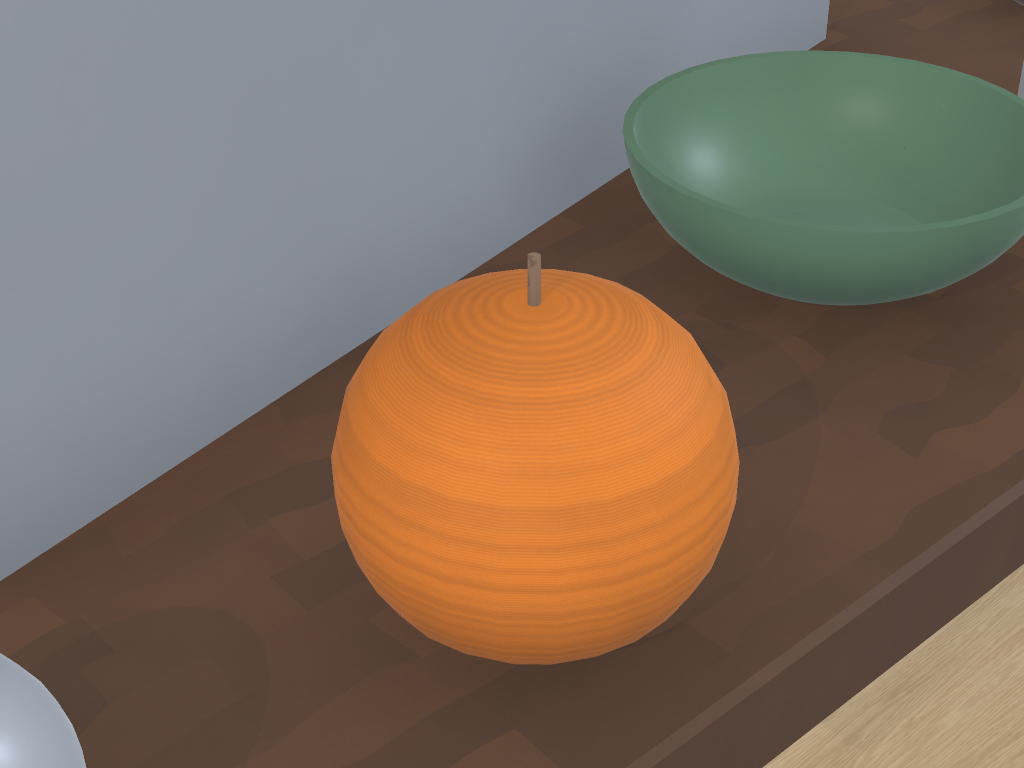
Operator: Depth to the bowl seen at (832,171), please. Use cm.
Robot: 49.0
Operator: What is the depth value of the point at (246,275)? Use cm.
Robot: 37.7
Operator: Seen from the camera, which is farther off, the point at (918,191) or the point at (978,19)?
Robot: point at (978,19)
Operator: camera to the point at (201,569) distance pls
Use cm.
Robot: 34.6
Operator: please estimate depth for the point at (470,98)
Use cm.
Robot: 42.9
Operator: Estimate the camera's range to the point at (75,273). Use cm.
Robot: 33.3
